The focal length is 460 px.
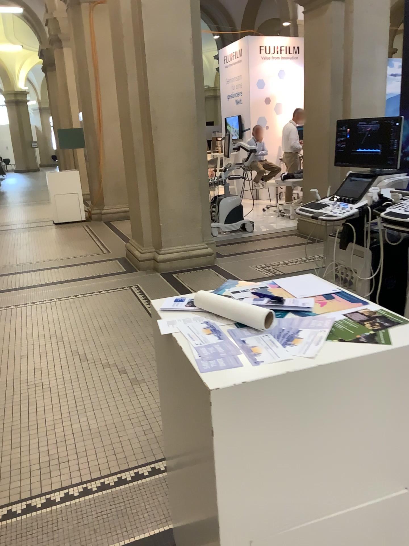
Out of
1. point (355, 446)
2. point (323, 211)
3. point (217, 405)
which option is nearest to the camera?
point (217, 405)

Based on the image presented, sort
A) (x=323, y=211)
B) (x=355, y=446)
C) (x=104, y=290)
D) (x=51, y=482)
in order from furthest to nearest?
(x=104, y=290) > (x=323, y=211) > (x=51, y=482) > (x=355, y=446)

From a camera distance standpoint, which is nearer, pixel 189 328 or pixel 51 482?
pixel 189 328

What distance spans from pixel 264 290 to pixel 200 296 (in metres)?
0.23

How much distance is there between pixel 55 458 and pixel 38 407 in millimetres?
535

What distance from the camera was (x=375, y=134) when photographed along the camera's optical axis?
10.4 ft

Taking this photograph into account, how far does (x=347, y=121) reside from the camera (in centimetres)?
336

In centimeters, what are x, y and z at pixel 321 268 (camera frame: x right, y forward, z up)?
(98, 384, 2)

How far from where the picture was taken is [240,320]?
1221 millimetres

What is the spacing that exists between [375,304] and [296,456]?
0.50m

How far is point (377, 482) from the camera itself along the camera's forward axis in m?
1.16

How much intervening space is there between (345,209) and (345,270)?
20.6 inches

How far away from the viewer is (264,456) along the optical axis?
102 cm

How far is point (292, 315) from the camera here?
127cm

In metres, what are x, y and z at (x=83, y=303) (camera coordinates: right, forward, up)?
(-1.19, 4.44, -0.31)

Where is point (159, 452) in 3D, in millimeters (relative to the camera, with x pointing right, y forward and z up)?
(-226, 2252, -894)

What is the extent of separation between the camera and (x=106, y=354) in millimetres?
3357

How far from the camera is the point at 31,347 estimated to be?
3520mm

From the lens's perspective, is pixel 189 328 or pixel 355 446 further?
pixel 189 328

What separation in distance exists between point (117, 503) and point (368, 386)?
1380 millimetres

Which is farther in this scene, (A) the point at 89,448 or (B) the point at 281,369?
(A) the point at 89,448

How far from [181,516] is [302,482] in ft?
1.97

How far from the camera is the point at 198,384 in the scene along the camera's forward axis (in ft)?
3.21
